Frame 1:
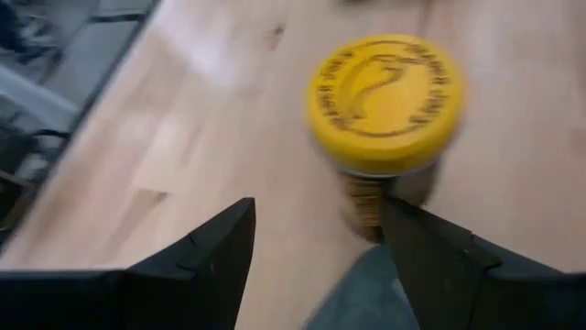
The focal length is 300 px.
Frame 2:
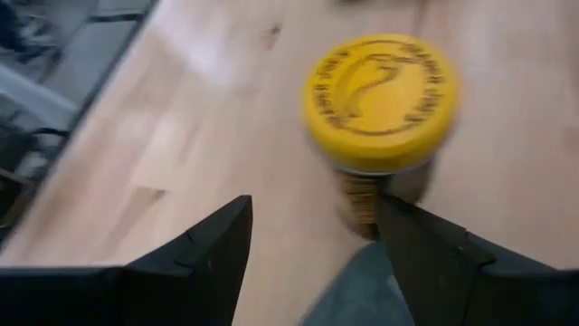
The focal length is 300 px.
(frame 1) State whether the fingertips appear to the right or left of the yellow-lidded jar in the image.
left
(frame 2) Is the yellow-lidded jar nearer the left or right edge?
right
